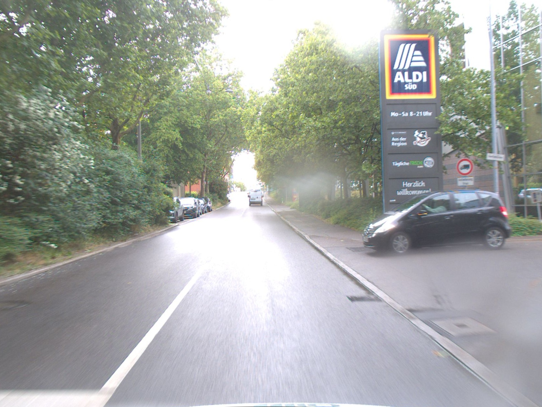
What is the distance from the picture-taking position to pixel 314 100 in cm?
2584

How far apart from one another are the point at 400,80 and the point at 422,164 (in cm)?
324

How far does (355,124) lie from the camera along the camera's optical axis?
86.1 ft

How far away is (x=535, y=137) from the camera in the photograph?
77.4ft

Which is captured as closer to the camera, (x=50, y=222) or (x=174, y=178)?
(x=50, y=222)

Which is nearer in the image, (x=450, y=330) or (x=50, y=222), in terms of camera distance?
(x=450, y=330)

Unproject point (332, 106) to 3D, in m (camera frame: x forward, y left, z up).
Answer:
(26.45, -2.96, 4.47)

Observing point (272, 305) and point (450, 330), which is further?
point (272, 305)

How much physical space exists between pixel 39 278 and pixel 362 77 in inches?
596

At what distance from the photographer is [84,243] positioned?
16244mm

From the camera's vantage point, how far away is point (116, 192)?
1814 cm

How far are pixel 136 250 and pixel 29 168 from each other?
502cm

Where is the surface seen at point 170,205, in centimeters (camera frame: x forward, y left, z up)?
(2912, 533, -10)

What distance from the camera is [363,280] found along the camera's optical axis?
10.6 meters

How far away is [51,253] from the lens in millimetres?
13104

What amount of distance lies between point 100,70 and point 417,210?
12.0 m

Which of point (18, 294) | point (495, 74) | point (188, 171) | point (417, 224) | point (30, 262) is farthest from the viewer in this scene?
point (188, 171)

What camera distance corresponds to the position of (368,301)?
8468 millimetres

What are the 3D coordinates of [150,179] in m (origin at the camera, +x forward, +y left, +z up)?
(22.45, 4.95, 0.95)

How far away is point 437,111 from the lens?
70.1 ft

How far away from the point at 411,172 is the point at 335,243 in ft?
16.8

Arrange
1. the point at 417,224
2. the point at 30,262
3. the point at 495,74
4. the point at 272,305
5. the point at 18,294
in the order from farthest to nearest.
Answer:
the point at 495,74 → the point at 417,224 → the point at 30,262 → the point at 18,294 → the point at 272,305

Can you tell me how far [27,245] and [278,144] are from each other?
2998cm
